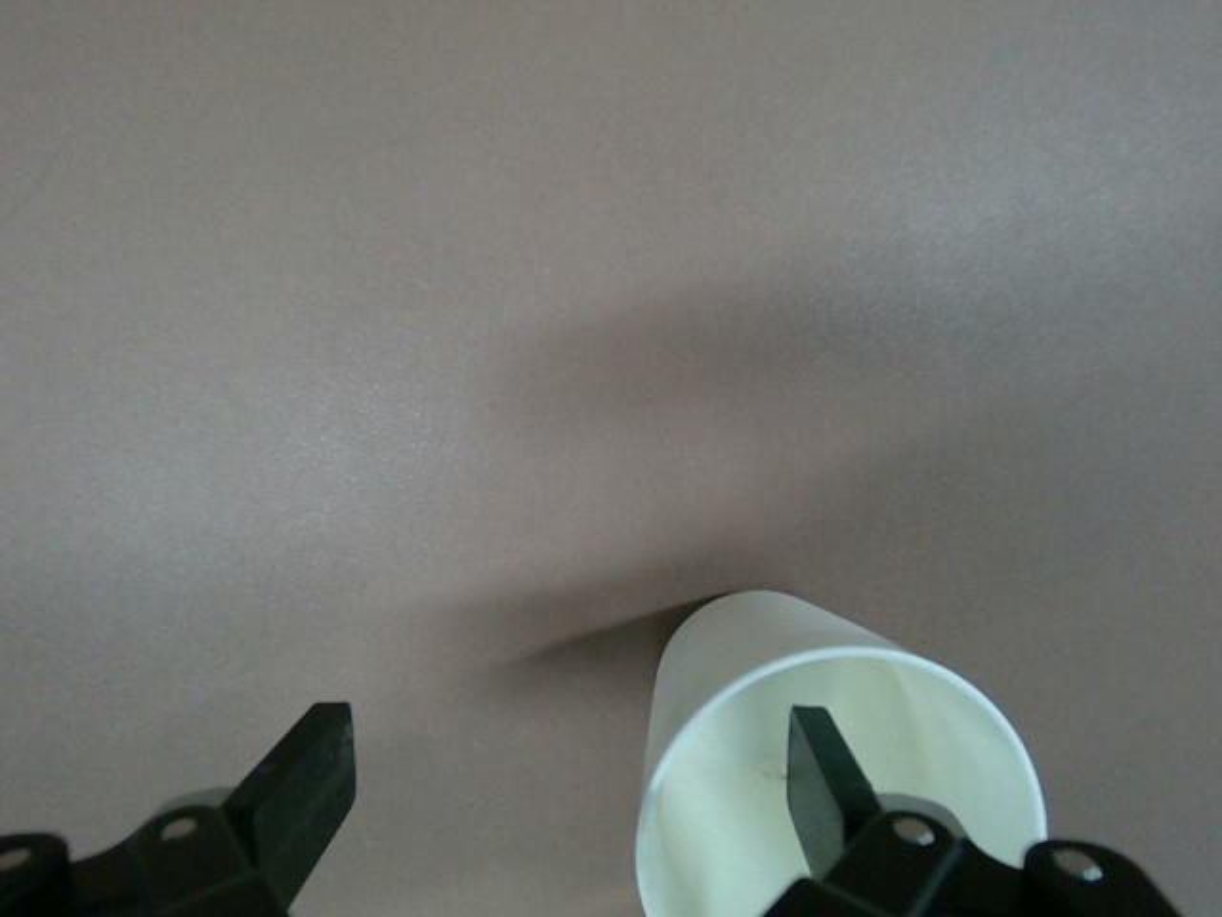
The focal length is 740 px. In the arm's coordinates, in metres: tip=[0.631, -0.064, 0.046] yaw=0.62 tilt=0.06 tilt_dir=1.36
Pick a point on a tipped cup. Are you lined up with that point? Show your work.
Tipped cup: pixel (762, 660)
Where the gripper would land: (574, 671)
Error right in the image ≈ 0.038 m
Error up in the image ≈ 0.026 m
Image right, in the arm's axes = (cos(yaw), sin(yaw)) = (cos(0.62), sin(0.62)) = (0.814, 0.581)
Image up, in the arm's axes = (-sin(yaw), cos(yaw)) = (-0.581, 0.814)
Move = error right × image right + error up × image up = 0.038 × (0.814, 0.581) + 0.026 × (-0.581, 0.814) = (0.016, 0.043) m
Target = tip + move = (0.631, -0.064) + (0.016, 0.043) = (0.647, -0.021) m
Length of the move = √(0.016² + 0.043²) = 0.046 m
Lined up (within 0.02 m)? 0.046 ≥ 0.02, so no
